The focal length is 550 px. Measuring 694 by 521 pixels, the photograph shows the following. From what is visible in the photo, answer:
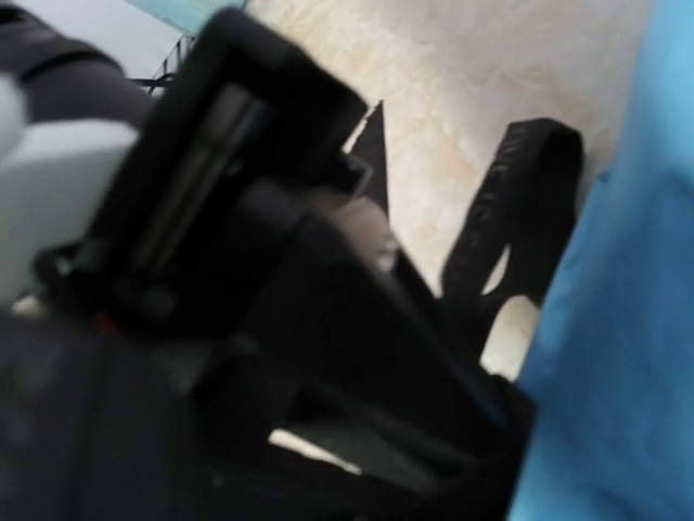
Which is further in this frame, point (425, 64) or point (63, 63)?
point (425, 64)

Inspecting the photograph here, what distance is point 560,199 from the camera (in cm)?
18.3

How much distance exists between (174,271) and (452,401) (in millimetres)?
47

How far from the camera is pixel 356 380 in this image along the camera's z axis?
0.08 m

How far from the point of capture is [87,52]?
0.10m

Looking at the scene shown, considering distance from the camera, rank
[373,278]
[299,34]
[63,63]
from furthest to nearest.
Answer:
1. [299,34]
2. [63,63]
3. [373,278]

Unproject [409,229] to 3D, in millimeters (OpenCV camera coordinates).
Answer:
(30, -14, 246)

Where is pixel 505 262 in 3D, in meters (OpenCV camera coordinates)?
(0.057, 0.000, 0.187)

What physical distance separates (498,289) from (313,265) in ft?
0.43

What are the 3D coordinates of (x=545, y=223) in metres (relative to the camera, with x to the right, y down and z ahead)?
(0.069, -0.013, 0.181)

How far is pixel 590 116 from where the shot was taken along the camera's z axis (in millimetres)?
194

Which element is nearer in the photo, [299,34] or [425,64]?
[425,64]

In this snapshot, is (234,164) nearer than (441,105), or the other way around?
(234,164)

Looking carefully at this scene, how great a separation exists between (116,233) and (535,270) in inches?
5.66

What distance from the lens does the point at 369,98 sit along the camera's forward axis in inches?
11.95

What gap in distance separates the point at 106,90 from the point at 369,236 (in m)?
0.06

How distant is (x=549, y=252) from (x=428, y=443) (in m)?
0.12

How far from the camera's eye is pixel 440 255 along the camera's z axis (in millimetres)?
227

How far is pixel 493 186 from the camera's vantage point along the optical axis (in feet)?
0.61

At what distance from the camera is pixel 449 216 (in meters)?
0.23

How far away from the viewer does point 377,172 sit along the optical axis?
276mm

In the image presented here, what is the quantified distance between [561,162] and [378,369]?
0.14m

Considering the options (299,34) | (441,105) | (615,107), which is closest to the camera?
(615,107)
